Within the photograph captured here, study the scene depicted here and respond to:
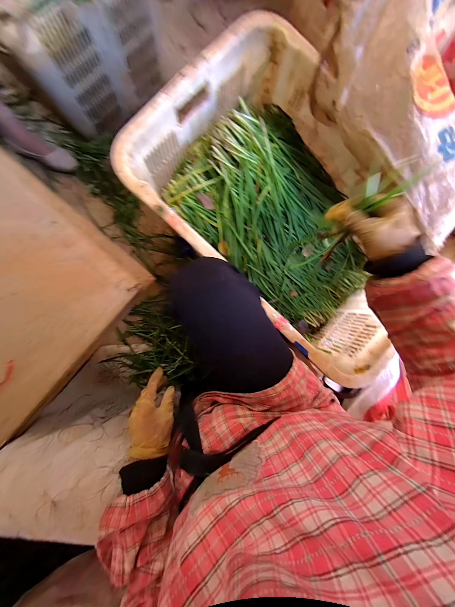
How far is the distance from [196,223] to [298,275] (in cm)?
32.8

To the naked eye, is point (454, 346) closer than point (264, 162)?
Yes

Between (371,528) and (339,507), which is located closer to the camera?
(371,528)

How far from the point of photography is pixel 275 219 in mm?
531

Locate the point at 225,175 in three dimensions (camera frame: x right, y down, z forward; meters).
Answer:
(-0.006, -0.296, 0.465)

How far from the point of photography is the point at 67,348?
32.4 cm

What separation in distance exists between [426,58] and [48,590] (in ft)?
3.944

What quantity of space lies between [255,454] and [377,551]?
0.142 metres

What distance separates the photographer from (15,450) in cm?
31.1

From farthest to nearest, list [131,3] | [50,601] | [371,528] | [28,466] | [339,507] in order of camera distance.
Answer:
[131,3], [50,601], [28,466], [339,507], [371,528]

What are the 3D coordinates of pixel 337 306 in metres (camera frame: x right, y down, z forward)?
(0.352, 0.010, 0.643)

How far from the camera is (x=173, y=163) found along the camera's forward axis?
0.504 metres

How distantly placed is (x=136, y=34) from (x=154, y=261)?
62.3 centimetres

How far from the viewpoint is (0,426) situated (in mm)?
325

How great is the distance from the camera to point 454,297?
251mm

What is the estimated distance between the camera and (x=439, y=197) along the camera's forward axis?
13.22 inches

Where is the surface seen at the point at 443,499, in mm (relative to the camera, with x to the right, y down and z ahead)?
(153, 139, 142)

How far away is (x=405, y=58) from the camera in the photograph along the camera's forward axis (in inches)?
10.88

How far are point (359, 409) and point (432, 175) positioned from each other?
0.572 meters

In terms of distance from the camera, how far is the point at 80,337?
0.326 meters

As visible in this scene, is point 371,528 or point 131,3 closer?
point 371,528

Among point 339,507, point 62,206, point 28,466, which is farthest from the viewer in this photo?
point 62,206

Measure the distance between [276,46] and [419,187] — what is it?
42.7 cm
